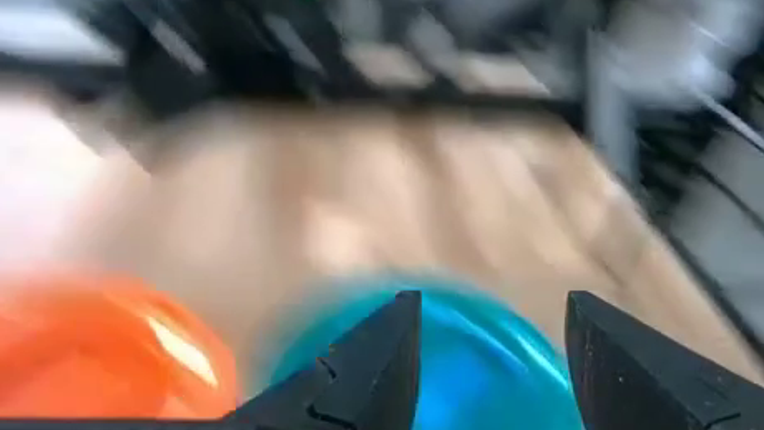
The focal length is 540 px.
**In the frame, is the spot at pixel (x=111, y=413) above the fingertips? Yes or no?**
No

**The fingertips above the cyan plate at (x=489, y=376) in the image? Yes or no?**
Yes

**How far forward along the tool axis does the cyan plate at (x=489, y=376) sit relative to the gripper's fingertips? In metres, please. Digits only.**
0.150

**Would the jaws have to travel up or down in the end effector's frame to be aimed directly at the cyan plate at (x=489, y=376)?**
down

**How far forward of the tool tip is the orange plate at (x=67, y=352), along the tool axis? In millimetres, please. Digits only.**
128

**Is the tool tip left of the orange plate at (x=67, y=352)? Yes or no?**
No

